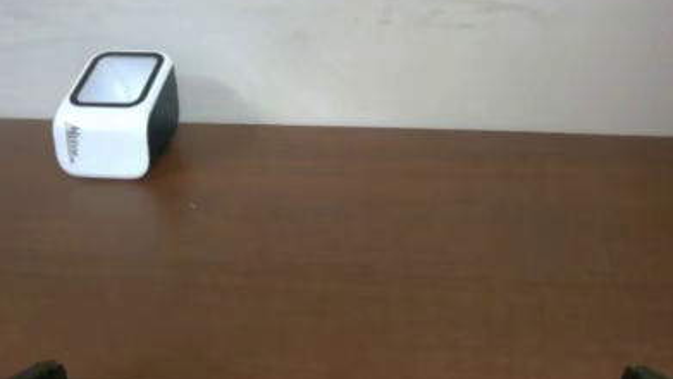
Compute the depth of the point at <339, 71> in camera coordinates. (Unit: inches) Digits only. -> 23.9
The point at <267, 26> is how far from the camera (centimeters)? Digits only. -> 58.8
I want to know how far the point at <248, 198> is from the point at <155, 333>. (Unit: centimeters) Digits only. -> 17.1
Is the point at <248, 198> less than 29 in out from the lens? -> Yes.
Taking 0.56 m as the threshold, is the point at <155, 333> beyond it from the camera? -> No.
